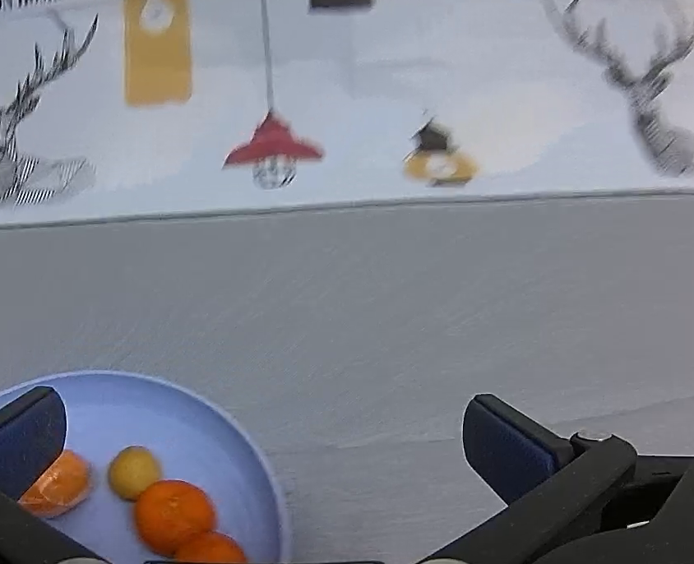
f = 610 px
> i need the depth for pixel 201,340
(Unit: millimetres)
That's 365 millimetres.
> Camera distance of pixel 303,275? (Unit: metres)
I'd estimate 0.412 metres.
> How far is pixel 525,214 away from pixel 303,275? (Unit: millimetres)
My estimate is 184 millimetres.
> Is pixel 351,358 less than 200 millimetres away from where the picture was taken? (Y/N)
N
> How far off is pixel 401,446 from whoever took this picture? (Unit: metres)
It's 0.314 metres away.
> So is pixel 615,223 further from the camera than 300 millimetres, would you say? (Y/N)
Y
